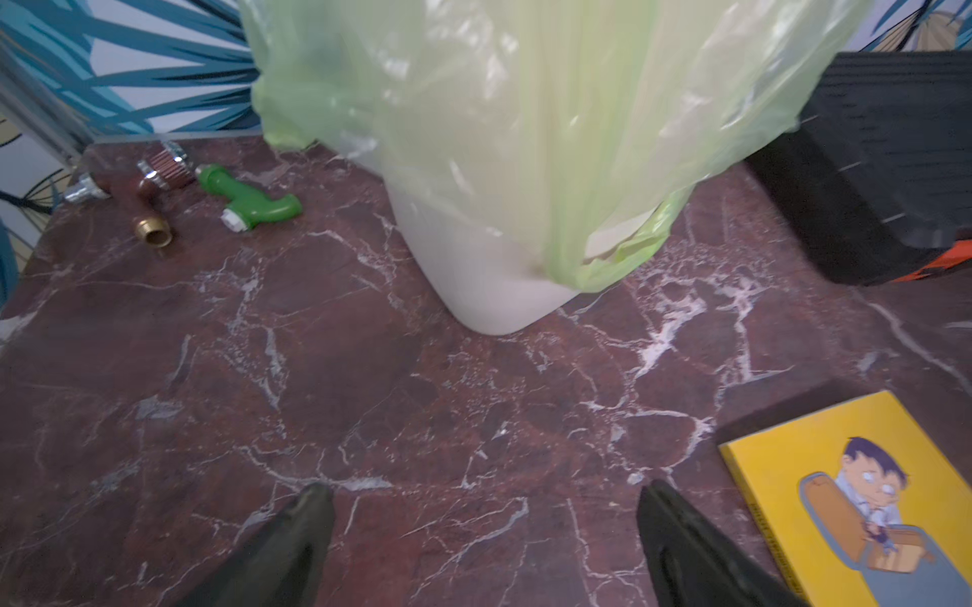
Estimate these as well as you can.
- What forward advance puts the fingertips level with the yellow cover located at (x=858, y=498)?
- About 9.8cm.
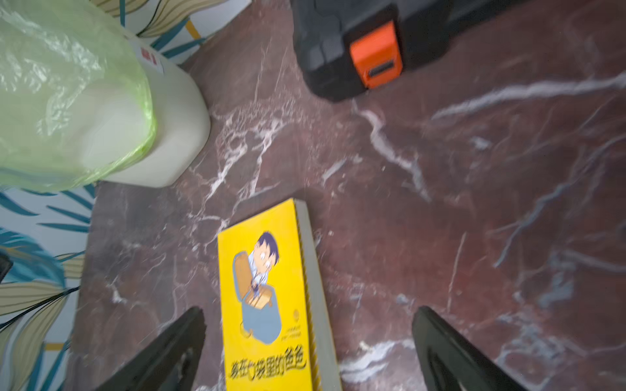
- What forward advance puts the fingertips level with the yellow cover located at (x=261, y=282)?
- About 11.4cm.
